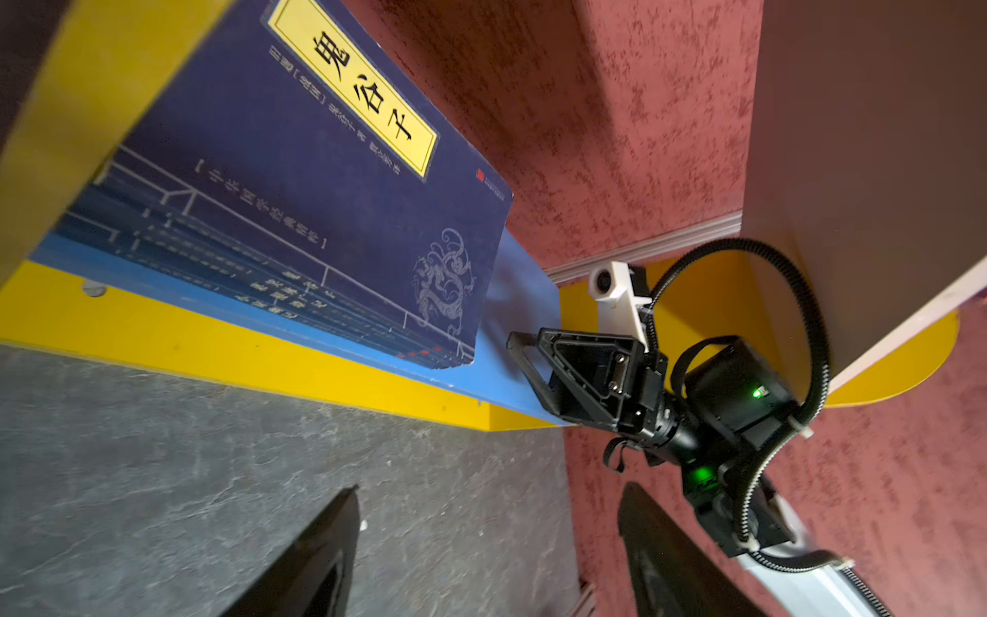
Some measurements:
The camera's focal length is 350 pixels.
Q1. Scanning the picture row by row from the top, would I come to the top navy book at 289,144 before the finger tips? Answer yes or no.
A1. Yes.

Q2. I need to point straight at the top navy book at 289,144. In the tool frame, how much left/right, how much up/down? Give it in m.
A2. left: 0.080, up: 0.079

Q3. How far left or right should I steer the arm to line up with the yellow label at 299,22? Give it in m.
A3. left: 0.080

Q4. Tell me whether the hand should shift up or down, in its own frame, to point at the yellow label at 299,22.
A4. up

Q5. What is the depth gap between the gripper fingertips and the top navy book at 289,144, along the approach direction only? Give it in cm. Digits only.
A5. 9.5

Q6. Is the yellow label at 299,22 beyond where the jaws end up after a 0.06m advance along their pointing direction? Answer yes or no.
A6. Yes.

